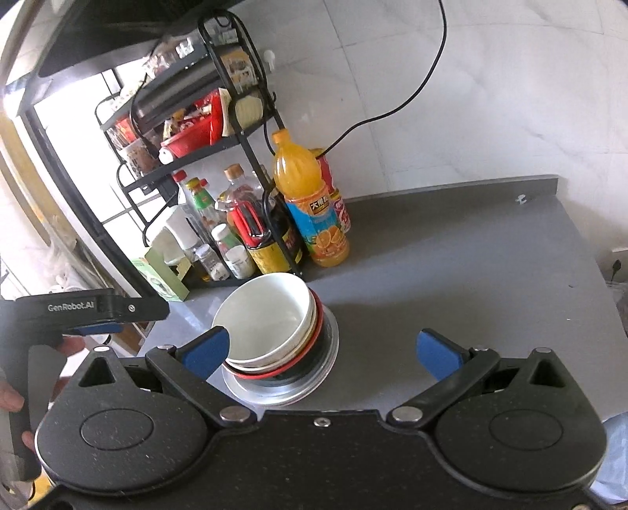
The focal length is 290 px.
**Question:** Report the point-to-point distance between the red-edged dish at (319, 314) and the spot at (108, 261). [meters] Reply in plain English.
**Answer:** Between the red-edged dish at (319, 314) and the spot at (108, 261), the distance is 1.351 m.

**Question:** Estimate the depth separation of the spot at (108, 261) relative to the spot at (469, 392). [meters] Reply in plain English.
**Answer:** Measured from the camera, the spot at (108, 261) sits behind the spot at (469, 392) by 1.120 m.

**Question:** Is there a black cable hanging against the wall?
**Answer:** Yes, a black cable is visible.

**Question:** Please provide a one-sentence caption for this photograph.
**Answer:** A robotic gripper is positioned over a grey counter holding stacked bowls and a rack of bottles and other items.

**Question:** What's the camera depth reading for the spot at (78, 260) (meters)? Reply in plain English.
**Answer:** The camera sees the spot at (78, 260) at a depth of 1.154 m.

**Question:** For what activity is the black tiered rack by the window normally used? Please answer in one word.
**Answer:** Storage

